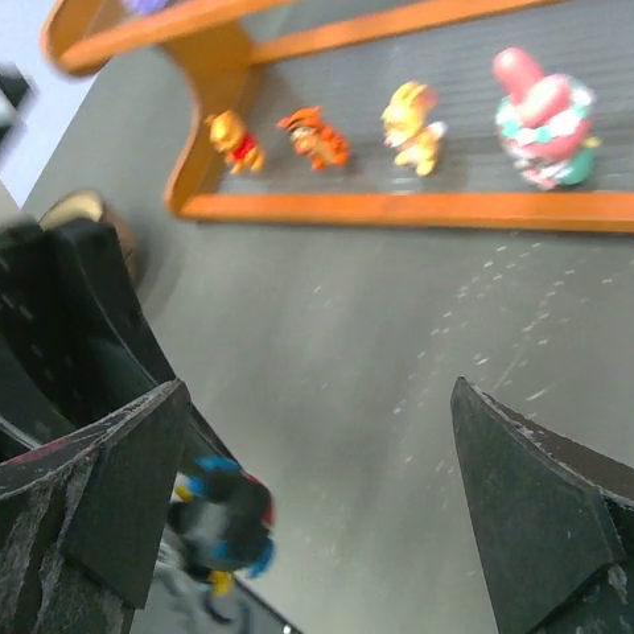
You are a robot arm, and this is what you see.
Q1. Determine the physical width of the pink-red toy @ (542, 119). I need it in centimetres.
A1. 4.3

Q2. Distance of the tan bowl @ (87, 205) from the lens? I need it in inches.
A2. 18.8

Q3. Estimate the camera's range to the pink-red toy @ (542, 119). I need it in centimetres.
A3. 23.9

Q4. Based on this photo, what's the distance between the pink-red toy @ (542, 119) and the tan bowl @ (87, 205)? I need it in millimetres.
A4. 404

